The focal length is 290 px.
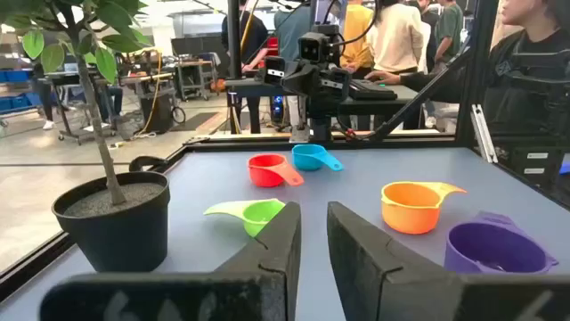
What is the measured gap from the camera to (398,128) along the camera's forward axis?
0.946 metres

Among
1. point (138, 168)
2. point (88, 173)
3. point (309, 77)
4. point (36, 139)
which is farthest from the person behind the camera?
point (36, 139)

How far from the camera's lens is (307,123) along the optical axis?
885mm

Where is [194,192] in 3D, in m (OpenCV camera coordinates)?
(-0.186, 0.057, 0.575)

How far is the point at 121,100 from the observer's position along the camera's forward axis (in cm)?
576.5

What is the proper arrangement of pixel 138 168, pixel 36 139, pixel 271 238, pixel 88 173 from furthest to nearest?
pixel 36 139 → pixel 88 173 → pixel 138 168 → pixel 271 238

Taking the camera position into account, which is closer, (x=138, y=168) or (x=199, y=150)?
(x=138, y=168)

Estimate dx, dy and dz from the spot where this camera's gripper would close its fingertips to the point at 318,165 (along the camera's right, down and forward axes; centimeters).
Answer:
(5.8, -1.5, 53.4)

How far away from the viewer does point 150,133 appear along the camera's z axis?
5.330 m

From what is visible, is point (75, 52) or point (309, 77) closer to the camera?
point (75, 52)

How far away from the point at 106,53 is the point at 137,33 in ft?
0.121

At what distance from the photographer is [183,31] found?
5869mm

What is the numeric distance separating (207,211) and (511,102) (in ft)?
2.781

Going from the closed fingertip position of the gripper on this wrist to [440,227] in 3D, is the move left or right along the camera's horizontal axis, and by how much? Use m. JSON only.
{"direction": "right", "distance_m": 0.210}

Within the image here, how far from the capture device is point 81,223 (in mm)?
293

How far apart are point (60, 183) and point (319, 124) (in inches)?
151.12

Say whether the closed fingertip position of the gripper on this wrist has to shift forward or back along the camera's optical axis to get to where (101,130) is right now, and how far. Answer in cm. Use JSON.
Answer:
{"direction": "forward", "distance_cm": 21.5}

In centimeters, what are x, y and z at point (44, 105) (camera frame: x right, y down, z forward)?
(-440.1, -104.9, 515.3)

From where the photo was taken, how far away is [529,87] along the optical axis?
2.413 ft

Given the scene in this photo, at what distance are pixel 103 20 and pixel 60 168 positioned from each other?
15.019 feet

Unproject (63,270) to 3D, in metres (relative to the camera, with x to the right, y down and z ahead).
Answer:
(-0.295, 0.141, 0.376)

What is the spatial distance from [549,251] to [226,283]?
0.473m

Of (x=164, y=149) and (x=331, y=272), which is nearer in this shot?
(x=331, y=272)

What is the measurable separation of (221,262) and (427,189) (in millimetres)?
311

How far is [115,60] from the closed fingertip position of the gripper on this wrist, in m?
0.294

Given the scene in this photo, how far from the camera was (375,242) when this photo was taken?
72mm

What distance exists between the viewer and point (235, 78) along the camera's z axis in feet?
4.198
